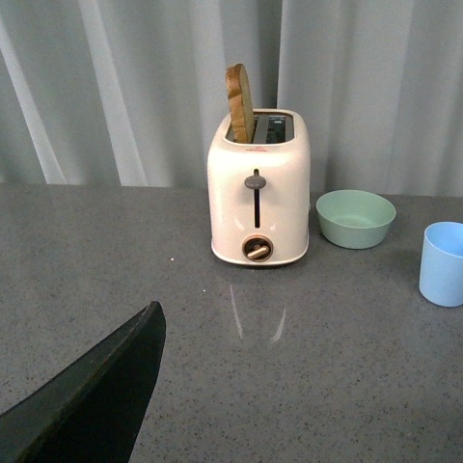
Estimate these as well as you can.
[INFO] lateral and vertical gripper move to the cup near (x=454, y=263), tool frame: 19 centimetres right, then 17 centimetres down
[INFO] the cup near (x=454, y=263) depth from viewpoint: 43 centimetres
